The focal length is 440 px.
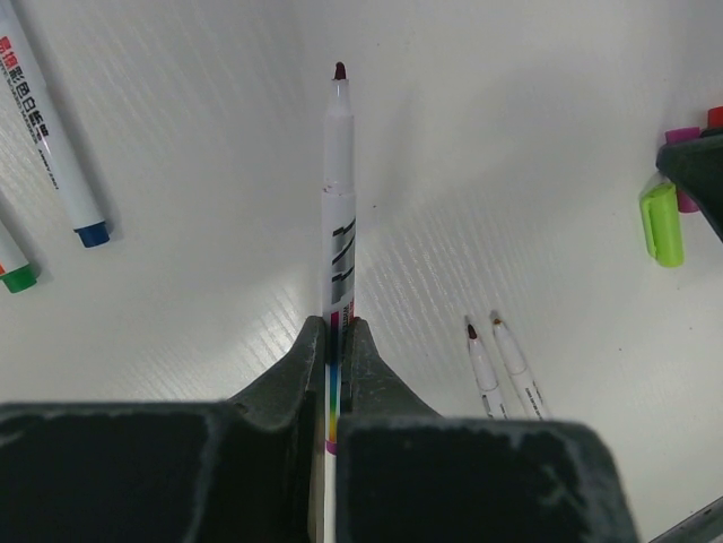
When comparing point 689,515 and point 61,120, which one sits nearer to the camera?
point 61,120

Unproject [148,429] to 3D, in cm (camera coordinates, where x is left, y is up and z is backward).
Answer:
(1.6, -1.2, -3.3)

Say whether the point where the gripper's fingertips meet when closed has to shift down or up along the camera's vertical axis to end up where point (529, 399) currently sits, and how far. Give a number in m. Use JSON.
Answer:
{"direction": "down", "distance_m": 0.047}

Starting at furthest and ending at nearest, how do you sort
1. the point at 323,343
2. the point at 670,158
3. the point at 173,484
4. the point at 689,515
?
the point at 689,515, the point at 670,158, the point at 323,343, the point at 173,484

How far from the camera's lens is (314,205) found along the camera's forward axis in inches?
6.97

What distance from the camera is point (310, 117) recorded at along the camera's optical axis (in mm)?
167

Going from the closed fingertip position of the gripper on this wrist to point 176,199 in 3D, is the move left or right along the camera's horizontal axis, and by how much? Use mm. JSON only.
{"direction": "left", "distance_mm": 70}

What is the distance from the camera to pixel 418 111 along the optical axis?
176 millimetres

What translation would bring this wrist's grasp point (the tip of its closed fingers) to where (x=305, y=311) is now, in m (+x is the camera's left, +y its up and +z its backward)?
(0.025, 0.003, -0.040)

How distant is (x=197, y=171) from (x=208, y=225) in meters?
0.021

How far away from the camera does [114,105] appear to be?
0.495 feet

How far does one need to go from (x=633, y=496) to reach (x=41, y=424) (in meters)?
0.336

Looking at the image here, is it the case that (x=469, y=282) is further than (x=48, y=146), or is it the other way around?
(x=469, y=282)

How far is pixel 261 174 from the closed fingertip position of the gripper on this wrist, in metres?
0.071

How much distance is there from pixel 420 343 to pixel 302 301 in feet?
0.197

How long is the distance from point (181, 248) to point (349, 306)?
0.079m

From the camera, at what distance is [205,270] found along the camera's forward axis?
0.174 m

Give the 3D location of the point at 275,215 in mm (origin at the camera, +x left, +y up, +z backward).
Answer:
(34, 23, -175)

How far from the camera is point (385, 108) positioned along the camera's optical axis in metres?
0.172

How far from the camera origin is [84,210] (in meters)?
0.152

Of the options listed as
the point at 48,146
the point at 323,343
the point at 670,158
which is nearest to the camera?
the point at 323,343

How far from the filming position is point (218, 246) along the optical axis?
17.3 centimetres

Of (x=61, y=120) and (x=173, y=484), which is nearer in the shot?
(x=173, y=484)

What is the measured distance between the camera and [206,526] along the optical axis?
1.29 inches

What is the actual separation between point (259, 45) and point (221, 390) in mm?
138

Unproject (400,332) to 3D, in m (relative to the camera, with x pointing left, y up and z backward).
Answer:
(-0.018, -0.026, -0.202)

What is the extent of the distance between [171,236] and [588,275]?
0.192 m
